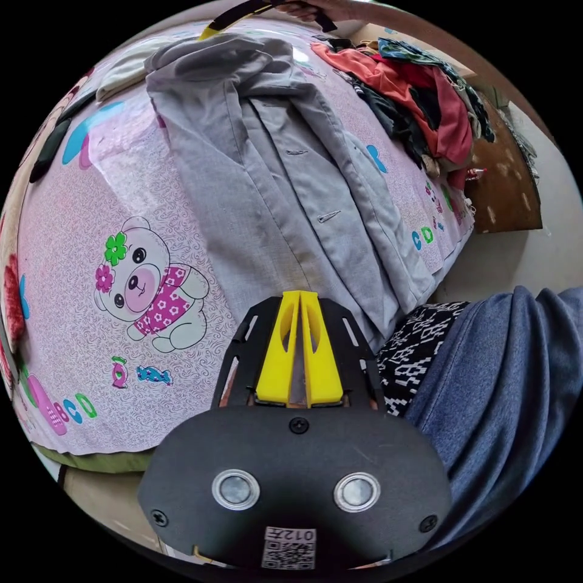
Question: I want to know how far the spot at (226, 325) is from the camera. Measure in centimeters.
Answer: 14.9 cm.

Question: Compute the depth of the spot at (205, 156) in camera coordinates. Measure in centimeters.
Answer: 12.1 cm.

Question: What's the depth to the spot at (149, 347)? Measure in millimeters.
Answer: 121 mm.

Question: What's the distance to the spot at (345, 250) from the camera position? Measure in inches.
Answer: 6.9 in.

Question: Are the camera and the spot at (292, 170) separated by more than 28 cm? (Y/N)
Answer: N.

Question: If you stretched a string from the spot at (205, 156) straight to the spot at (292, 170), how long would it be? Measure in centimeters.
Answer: 9.1 cm.

